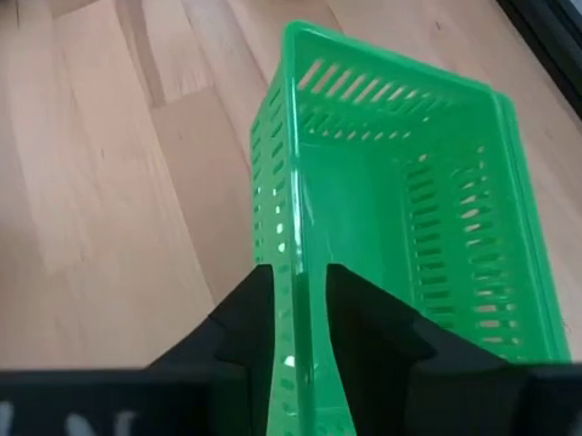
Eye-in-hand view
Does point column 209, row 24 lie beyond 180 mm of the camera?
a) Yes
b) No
a
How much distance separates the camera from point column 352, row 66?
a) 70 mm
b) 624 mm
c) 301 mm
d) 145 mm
d
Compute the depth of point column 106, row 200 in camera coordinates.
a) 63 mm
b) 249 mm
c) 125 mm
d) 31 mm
b
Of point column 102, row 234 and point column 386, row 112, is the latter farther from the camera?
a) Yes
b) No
b
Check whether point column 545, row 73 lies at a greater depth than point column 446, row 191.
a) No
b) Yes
b
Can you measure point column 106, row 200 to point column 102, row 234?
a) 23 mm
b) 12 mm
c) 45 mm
a
